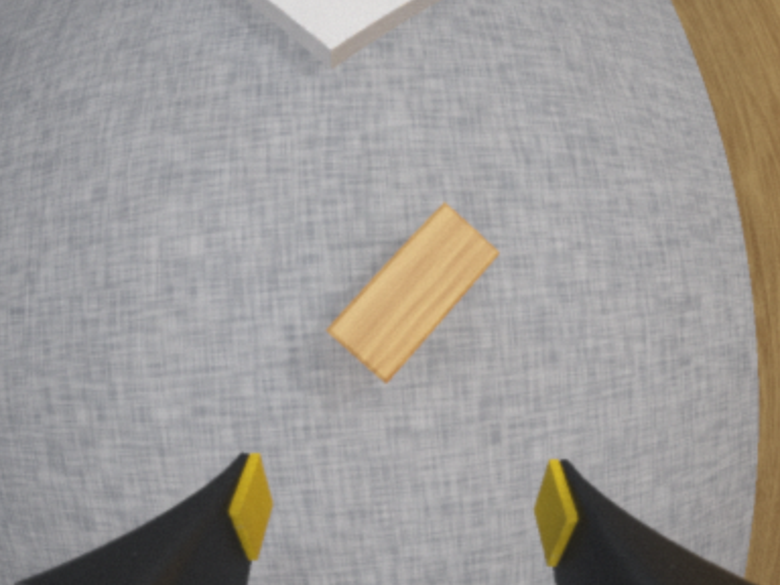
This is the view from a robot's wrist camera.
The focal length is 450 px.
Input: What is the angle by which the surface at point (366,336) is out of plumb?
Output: 90°
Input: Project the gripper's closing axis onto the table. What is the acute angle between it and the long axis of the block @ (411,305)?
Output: 50°
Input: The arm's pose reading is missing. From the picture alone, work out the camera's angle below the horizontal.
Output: 81°
